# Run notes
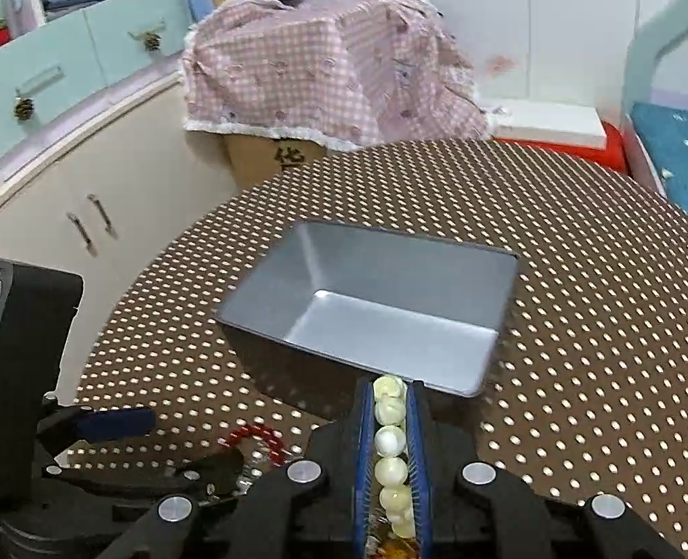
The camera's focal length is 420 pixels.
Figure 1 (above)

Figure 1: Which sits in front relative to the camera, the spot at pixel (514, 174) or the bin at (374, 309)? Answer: the bin at (374, 309)
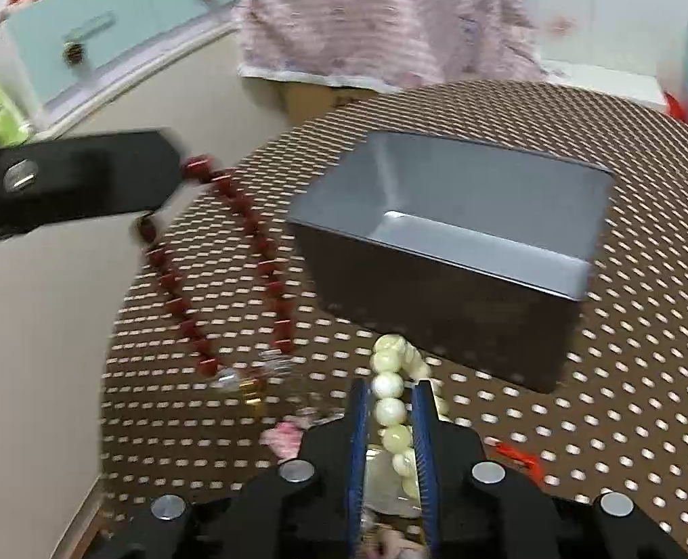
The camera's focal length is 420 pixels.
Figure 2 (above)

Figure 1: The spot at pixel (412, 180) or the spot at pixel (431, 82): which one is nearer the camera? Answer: the spot at pixel (412, 180)
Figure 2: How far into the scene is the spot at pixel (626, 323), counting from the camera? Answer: 18.6 centimeters
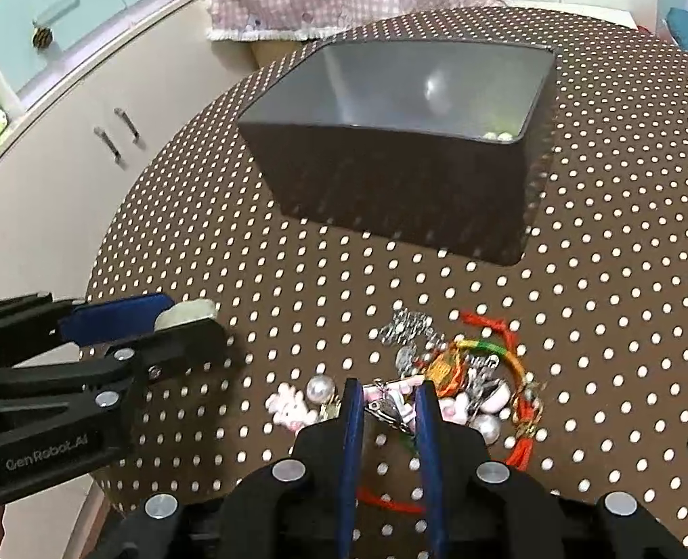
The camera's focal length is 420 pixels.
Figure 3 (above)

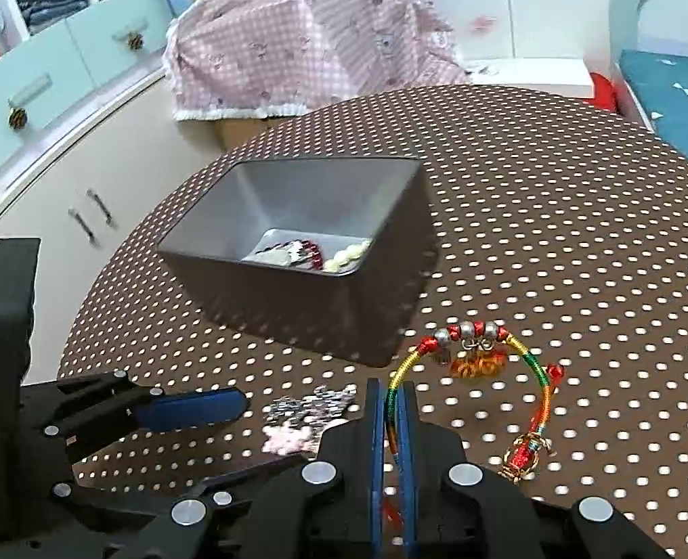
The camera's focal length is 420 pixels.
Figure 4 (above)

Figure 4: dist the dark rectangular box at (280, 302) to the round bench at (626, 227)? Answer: 21.9 centimeters
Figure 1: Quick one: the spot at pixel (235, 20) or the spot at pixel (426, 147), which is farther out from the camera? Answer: the spot at pixel (235, 20)
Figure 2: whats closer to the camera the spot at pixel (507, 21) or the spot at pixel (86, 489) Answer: the spot at pixel (86, 489)
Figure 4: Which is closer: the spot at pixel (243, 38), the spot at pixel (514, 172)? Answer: the spot at pixel (514, 172)
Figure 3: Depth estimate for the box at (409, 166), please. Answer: 16.3 centimeters
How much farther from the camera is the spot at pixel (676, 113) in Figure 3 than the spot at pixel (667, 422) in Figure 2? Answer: 6.7 centimeters
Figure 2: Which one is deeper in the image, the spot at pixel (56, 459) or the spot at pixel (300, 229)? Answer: the spot at pixel (56, 459)
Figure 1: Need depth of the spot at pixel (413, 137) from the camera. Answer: 126.6 centimeters
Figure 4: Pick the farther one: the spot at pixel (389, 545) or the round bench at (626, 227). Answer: the round bench at (626, 227)
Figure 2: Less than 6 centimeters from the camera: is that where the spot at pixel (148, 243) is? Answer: no
